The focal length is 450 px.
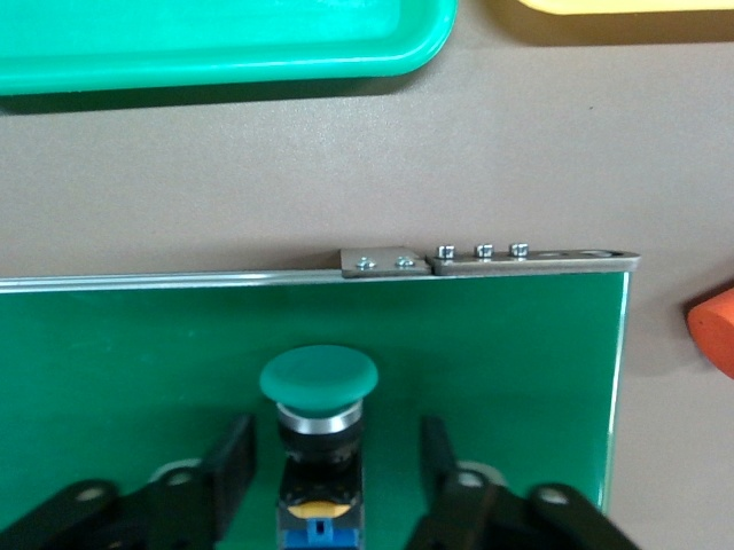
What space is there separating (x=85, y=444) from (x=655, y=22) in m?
0.309

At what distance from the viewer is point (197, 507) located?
0.102 meters

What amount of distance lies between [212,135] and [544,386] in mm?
188

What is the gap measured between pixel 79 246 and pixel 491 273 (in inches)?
7.94

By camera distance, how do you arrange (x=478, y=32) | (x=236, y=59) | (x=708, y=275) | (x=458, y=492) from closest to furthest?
1. (x=458, y=492)
2. (x=236, y=59)
3. (x=478, y=32)
4. (x=708, y=275)

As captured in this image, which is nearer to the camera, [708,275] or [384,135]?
[384,135]

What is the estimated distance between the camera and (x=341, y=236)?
227 millimetres

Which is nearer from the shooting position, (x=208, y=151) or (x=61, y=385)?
(x=61, y=385)

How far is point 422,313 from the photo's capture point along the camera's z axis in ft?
0.539

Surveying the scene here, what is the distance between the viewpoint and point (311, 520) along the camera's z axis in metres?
0.130

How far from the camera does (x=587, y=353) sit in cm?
17.3

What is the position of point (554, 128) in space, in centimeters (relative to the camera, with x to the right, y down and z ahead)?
(9.2, -7.4, 22.1)

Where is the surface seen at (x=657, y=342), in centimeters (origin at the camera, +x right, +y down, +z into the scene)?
(16.1, 3.6, 24.5)

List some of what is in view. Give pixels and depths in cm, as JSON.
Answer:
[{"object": "green-capped button", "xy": [318, 384], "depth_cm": 13.9}]

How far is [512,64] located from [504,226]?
0.078m

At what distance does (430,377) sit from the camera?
169 mm

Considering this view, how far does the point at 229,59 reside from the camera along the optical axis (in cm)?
19.0

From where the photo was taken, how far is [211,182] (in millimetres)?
220
